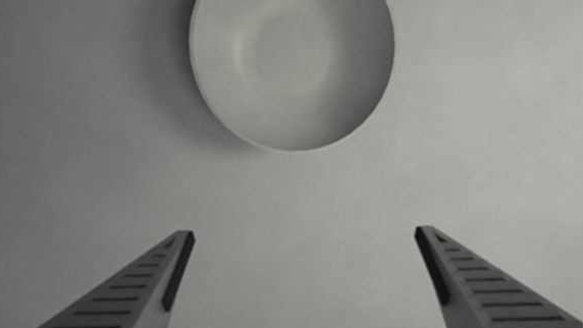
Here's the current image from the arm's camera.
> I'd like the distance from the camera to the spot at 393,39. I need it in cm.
Around 28.6 cm.
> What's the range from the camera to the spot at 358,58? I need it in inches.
Around 12.5 in.
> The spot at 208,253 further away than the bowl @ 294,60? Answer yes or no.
Yes.
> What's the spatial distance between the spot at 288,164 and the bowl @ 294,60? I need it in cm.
Around 10.6 cm.
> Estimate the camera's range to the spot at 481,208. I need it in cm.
Around 39.1 cm.
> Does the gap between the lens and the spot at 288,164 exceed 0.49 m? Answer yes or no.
No.
